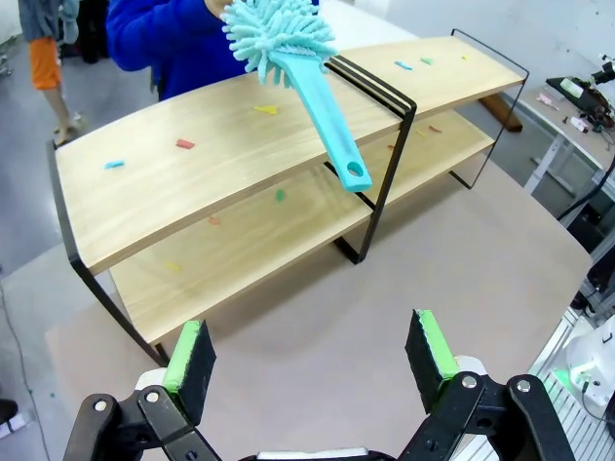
Depth ordering question: the spot at pixel <249, 162> in front of the spot at pixel <542, 24> relative to the camera? Answer yes or no.
Answer: Yes
Which is at less depth: the spot at pixel <521, 121> or the spot at pixel <275, 346>? Answer in a sentence.
Answer: It looks like the spot at pixel <275, 346> is nearer.
Would you say the spot at pixel <378, 266> or the spot at pixel <364, 195> is farther from the camera? Answer in a sentence.
Answer: My answer is the spot at pixel <378, 266>.
distance from the spot at pixel <378, 266> to the spot at pixel <249, 162>? Round it. Tell me briefly.
Answer: Roughly 42 centimeters.
distance camera the spot at pixel <563, 55>
Round it. Tell me briefly.
Answer: Depth: 235 centimeters.
